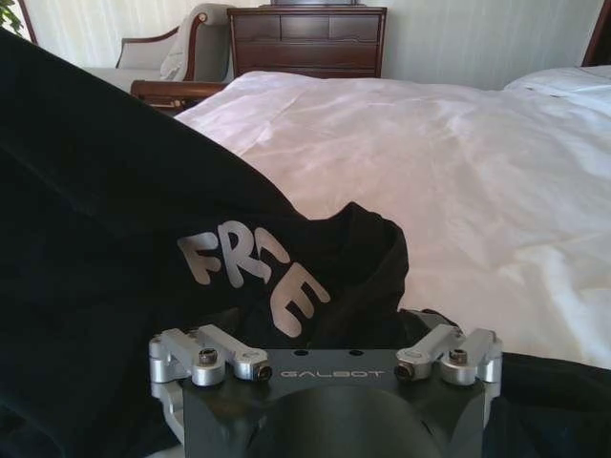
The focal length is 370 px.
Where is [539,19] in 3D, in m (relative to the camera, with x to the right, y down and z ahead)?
(1.791, -1.593, 2.788)

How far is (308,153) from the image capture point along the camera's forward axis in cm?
65.0

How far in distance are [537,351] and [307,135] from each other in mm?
560

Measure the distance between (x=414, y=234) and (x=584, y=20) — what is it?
3404 mm

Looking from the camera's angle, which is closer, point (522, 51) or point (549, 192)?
point (549, 192)

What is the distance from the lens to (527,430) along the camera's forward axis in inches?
9.05

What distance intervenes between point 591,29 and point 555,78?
229.3 centimetres

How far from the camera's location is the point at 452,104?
0.989 meters

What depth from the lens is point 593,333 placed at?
0.993 feet

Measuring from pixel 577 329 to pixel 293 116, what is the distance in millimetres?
676

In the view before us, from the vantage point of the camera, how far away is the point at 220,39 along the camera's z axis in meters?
2.827

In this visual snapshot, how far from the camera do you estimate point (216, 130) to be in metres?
0.791

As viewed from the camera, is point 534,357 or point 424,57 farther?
point 424,57

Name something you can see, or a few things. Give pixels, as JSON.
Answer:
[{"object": "clothes", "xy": [115, 218]}]

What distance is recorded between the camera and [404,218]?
18.29 inches

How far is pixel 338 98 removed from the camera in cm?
102.1

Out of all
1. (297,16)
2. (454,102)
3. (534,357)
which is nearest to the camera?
(534,357)

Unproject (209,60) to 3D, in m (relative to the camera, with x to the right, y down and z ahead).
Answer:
(-0.699, -1.303, 2.838)
